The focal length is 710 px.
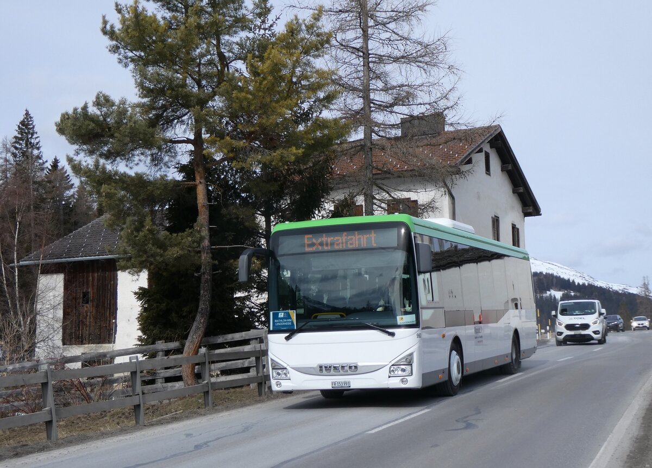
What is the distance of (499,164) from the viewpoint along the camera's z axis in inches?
1510

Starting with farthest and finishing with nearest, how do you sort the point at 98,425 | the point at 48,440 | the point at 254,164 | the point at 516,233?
the point at 516,233
the point at 254,164
the point at 98,425
the point at 48,440

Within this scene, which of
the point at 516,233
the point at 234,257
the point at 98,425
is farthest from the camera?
the point at 516,233

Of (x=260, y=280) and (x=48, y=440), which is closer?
(x=48, y=440)

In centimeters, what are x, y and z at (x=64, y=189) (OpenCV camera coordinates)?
(-2309, -396, 6244)

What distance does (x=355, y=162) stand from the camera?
26250 millimetres

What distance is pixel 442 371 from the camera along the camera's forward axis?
12461 mm

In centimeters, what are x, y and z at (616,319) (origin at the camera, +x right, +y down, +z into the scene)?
(2697, 793, 6544)

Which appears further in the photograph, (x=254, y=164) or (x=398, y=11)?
(x=398, y=11)

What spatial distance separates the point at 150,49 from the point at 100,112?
1.79 meters

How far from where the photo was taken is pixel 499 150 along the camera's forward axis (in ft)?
124

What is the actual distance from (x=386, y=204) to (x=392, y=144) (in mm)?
2120

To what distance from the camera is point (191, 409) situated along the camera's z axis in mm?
14188

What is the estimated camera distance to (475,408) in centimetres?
1121

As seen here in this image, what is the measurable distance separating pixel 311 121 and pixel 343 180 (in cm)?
445

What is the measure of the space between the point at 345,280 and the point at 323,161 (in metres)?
8.45

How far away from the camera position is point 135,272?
49.8 feet

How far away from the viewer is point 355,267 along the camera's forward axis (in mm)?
11484

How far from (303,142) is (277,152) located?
110 centimetres

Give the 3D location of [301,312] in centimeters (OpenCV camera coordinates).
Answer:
(-40, 129, 1160)

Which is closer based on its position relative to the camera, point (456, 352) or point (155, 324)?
point (456, 352)

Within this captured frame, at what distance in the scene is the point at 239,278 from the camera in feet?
36.1

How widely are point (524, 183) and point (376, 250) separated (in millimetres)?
31215
